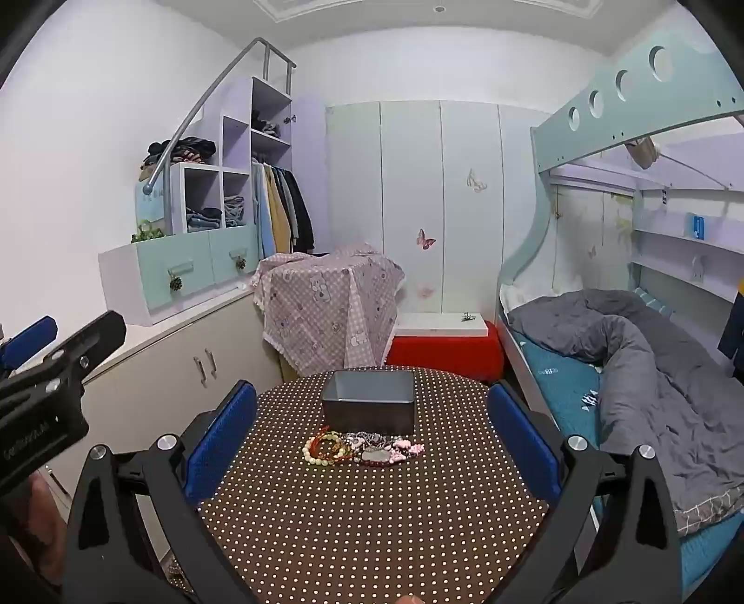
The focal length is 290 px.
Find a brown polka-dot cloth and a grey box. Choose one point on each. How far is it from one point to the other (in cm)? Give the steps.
Brown polka-dot cloth: at (435, 527), depth ~ 24.9 cm
Grey box: at (370, 401), depth ~ 41.1 cm
Difference in the image plane ~ 13.3 cm
Depth difference = 41.1 - 24.9 = 16.2 cm
Total distance = sqrt(difference in the image plane**2 + depth difference**2) = sqrt(13.3**2 + 16.2**2) = 21.0 cm
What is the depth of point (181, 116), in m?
1.082
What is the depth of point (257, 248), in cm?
139.9
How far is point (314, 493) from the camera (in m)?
0.313
